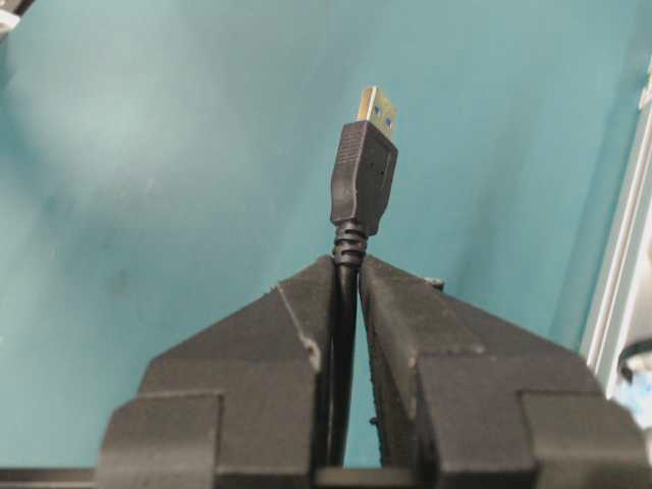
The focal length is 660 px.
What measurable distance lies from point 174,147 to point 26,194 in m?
0.053

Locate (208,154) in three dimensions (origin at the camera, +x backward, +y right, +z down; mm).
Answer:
(-239, -41, -36)

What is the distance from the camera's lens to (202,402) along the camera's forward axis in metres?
0.071

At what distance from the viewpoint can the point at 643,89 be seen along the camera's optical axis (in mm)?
262

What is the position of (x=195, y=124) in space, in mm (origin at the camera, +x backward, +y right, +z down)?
(-244, -47, -48)

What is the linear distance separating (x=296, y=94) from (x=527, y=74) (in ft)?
0.301

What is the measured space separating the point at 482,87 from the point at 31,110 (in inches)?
6.70

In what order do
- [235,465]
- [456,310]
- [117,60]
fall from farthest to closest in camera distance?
[117,60], [456,310], [235,465]

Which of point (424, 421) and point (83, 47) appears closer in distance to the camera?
point (424, 421)

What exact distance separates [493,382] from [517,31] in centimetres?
22.9

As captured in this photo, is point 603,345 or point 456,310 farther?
point 603,345

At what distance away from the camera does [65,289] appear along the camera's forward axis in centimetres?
21.8

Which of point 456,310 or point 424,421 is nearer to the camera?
point 424,421

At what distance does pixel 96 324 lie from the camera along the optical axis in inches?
8.43

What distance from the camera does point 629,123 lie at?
0.256 m

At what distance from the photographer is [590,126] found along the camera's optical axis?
255 millimetres

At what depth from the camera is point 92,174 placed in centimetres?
23.4

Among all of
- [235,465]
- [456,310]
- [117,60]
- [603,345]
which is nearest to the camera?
[235,465]

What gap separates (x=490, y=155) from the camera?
0.247 m

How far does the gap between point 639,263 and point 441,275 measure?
0.207 feet

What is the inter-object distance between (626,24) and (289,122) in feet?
0.485

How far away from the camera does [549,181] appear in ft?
0.803

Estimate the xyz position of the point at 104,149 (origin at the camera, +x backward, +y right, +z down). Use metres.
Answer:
(-0.238, -0.078, -0.038)
